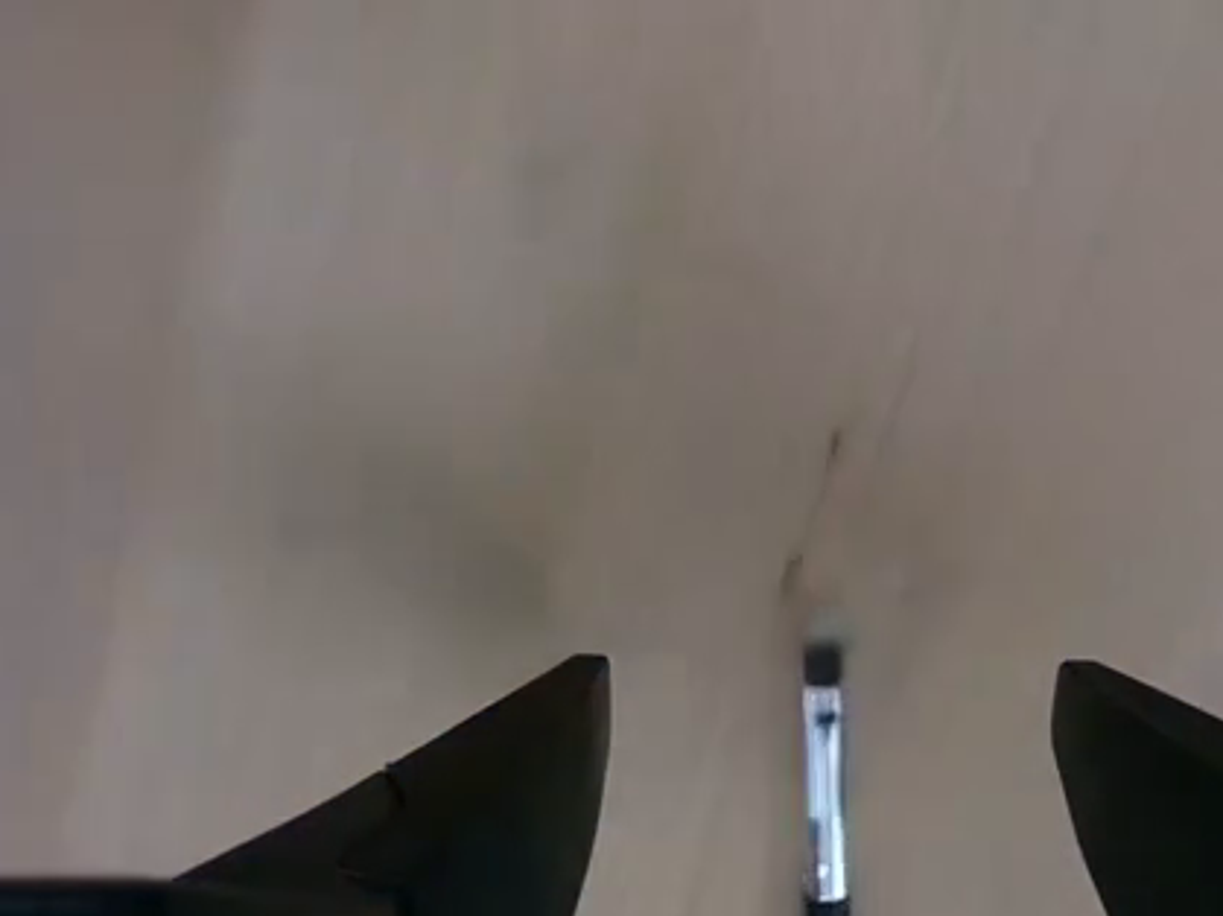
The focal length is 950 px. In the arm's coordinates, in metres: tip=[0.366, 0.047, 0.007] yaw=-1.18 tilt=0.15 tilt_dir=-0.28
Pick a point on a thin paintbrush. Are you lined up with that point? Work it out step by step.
Thin paintbrush: pixel (818, 847)
Where the gripper would land: (810, 659)
Gap right in the image ≈ 0.002 m
Gap up in the image ≈ -0.028 m
Image right, in the arm's axes = (cos(yaw), sin(yaw)) = (cos(-1.18), sin(-1.18)) = (0.381, -0.925)
Image up, in the arm's axes = (-sin(yaw), cos(yaw)) = (0.925, 0.381)
Move = gap right · image right + gap up · image up = 0.002 · (0.381, -0.925) + (-0.028) · (0.925, 0.381) = (-0.025, -0.013) m
New position = tip + move = (0.366, 0.047) + (-0.025, -0.013) = (0.341, 0.034) m
Distance to move = √((-0.025)² + (-0.013)²) = 0.028 m
Lined up (within 0.02 m)? 0.028 ≥ 0.02, so no
